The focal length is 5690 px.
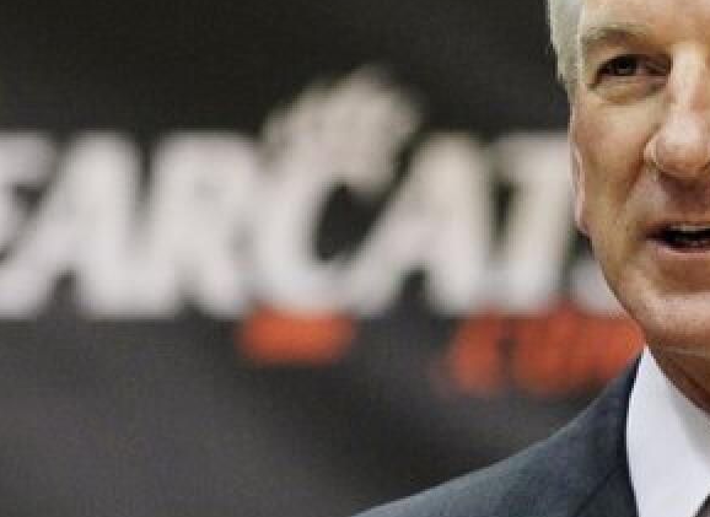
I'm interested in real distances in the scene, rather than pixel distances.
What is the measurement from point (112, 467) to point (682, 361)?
2.87 metres

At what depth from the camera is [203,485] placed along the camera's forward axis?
26.9ft

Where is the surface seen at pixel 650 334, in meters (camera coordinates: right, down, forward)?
(0.27, 0.07, 5.23)

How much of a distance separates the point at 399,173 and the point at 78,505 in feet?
2.19

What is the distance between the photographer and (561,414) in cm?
816

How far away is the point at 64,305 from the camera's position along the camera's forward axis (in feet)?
27.0

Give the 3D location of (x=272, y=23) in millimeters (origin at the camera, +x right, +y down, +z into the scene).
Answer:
(-122, -345, 8363)

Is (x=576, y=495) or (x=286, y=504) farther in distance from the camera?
(x=286, y=504)

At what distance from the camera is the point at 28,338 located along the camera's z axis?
8209mm

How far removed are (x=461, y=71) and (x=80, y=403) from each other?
74cm

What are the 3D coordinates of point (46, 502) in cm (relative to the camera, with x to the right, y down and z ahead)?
(-44, 35, 816)

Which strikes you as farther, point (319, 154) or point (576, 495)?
point (319, 154)

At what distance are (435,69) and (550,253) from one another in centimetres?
35

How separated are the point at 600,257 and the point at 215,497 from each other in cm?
289

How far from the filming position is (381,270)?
26.8 ft

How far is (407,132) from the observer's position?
8.24 m

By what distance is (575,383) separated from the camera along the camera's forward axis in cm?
811

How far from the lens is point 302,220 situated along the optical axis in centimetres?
816

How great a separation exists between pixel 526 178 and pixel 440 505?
2.68m

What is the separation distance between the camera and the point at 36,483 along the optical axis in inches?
322
